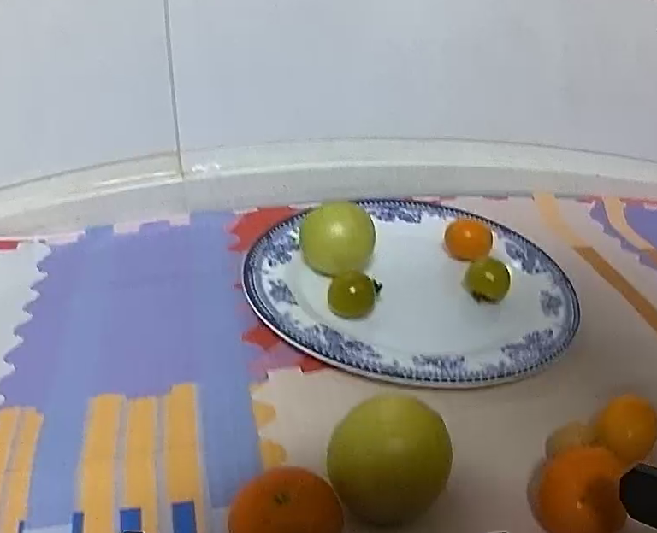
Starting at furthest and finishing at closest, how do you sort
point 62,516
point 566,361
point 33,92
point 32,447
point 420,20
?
1. point 420,20
2. point 33,92
3. point 566,361
4. point 32,447
5. point 62,516

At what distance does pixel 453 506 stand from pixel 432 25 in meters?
0.360

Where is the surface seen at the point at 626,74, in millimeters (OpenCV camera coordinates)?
(290, -212, 444)

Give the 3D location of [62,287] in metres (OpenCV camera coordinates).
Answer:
(-0.190, 0.006, 0.344)

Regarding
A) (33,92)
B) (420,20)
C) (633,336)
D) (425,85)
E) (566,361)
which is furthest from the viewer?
(425,85)

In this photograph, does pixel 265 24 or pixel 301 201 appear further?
pixel 301 201

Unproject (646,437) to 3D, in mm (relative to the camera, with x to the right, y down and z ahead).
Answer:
(152, 72, 207)

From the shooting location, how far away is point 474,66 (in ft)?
1.376

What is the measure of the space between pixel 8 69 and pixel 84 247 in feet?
0.527

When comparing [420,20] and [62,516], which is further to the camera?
[420,20]

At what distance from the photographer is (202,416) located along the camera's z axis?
0.792 feet

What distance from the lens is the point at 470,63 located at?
1.369 feet

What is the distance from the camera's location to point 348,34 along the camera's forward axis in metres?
0.387

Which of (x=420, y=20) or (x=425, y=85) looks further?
(x=425, y=85)

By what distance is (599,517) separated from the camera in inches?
6.51

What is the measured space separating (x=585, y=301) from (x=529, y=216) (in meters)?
0.127

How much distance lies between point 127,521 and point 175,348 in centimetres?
11.5

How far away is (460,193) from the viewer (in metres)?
0.460

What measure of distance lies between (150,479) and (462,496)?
0.137m

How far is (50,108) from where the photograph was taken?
357 mm

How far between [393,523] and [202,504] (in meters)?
0.080

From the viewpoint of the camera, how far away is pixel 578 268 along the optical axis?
15.31 inches

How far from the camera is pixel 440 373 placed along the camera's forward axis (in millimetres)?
255
